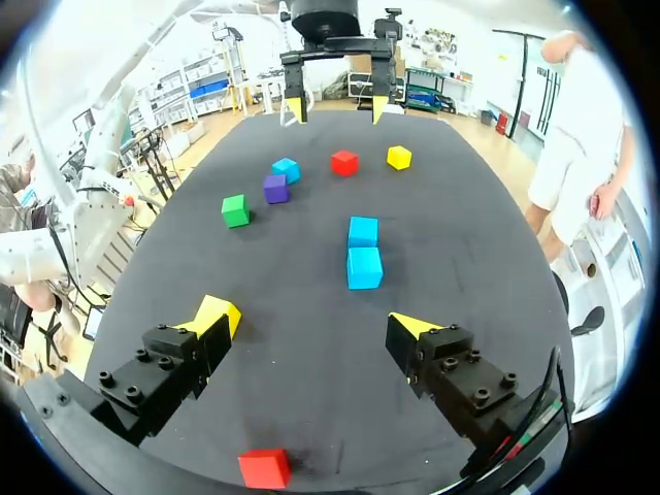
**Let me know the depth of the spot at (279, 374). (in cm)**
~16.0 cm

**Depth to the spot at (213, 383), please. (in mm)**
~153 mm

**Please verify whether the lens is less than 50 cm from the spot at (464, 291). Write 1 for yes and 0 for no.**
1

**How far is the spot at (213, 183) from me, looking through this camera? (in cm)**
~36.4 cm

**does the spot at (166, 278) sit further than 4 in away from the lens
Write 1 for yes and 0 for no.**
1

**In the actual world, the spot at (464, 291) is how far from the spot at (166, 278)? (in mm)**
~359 mm

